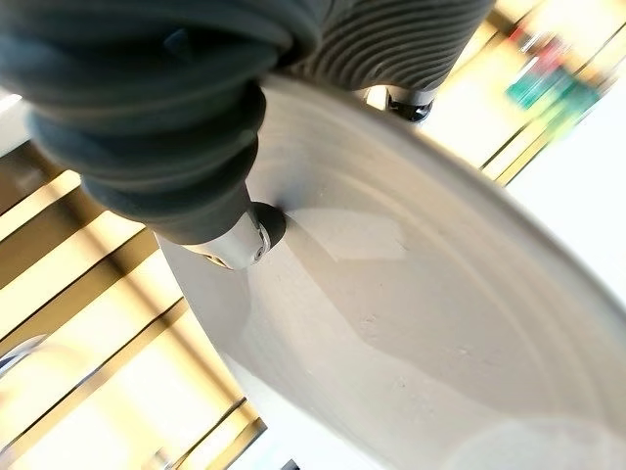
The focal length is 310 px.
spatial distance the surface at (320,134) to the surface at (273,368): 13.6 centimeters
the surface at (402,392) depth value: 12.4 centimeters
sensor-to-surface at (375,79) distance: 8.1 centimeters
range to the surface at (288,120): 7.3 centimeters
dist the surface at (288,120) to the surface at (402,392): 11.0 centimeters
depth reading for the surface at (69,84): 4.3 centimeters
